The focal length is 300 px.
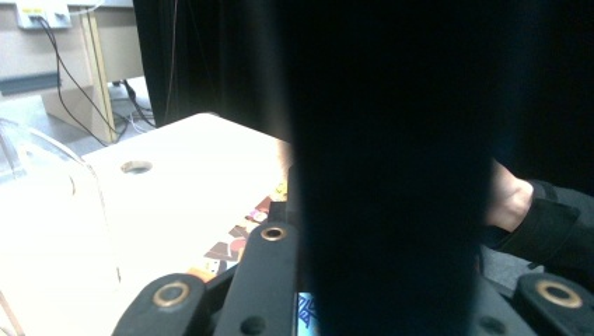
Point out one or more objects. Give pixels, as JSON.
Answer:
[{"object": "wide dark band", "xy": [392, 174]}]

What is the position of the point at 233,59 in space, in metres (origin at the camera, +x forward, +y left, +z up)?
(1.557, 0.326, 0.555)

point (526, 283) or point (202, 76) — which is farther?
point (202, 76)

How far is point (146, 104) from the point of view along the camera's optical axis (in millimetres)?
1959

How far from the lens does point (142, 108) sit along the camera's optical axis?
189.9 cm

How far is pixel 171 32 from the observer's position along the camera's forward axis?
1334 mm

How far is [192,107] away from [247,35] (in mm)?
471

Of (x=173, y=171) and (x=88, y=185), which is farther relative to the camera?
(x=173, y=171)

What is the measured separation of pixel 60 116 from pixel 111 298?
1.85 m

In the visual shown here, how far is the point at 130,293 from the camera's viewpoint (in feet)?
1.00

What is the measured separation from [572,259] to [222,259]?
346mm

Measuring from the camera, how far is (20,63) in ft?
3.85

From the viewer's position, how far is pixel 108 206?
405mm

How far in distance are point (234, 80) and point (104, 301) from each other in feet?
4.75

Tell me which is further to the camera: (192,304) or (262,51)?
(262,51)

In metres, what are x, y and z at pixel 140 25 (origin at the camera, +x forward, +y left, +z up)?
(1.280, 0.663, 0.602)

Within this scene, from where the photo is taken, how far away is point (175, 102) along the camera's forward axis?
4.907 ft

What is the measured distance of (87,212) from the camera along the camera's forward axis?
27.1 cm
